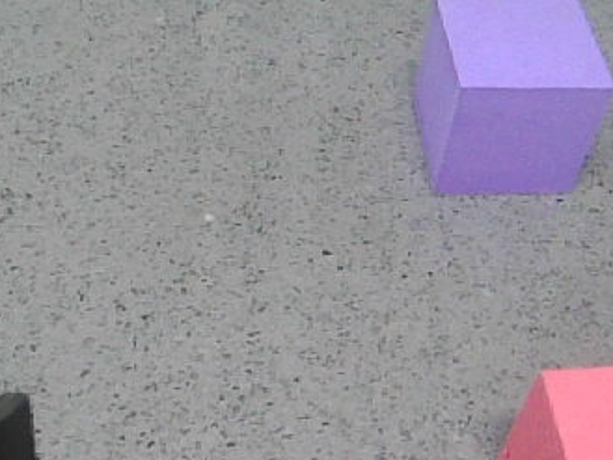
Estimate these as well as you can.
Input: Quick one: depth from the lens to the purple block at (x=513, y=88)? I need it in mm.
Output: It's about 336 millimetres away.
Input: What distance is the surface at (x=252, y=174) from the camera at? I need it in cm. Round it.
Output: I'd say 38 centimetres.
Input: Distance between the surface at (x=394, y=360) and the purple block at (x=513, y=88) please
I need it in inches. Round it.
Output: Straight line: 4 inches.
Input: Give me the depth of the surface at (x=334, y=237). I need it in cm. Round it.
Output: Roughly 36 centimetres.
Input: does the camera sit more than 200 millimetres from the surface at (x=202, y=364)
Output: yes
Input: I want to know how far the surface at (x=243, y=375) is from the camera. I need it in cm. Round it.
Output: That's 32 centimetres.
